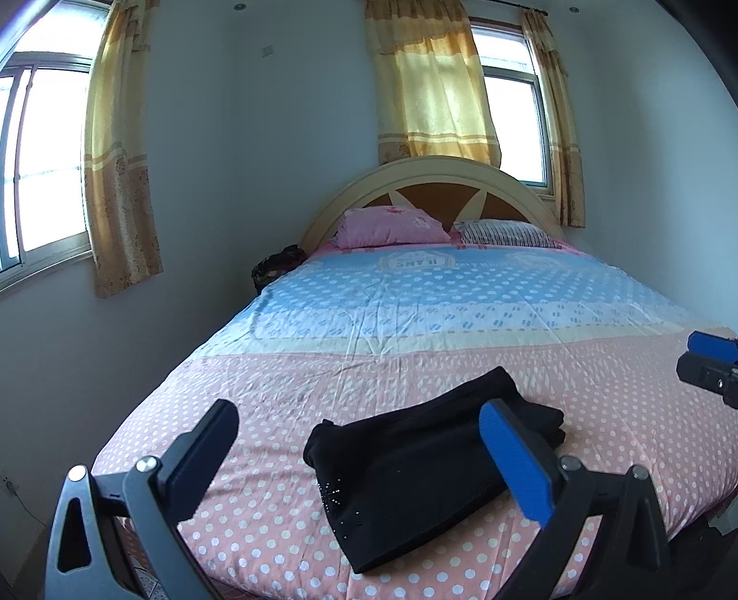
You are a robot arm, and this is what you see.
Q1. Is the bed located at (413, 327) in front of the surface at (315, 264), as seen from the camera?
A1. Yes

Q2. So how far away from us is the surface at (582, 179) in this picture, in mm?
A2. 1617 mm

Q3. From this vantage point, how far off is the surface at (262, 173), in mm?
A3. 1912 mm

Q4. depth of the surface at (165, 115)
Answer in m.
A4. 1.083 m

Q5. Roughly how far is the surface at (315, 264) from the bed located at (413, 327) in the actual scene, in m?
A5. 0.803 m

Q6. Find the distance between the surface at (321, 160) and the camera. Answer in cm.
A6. 186.7 cm

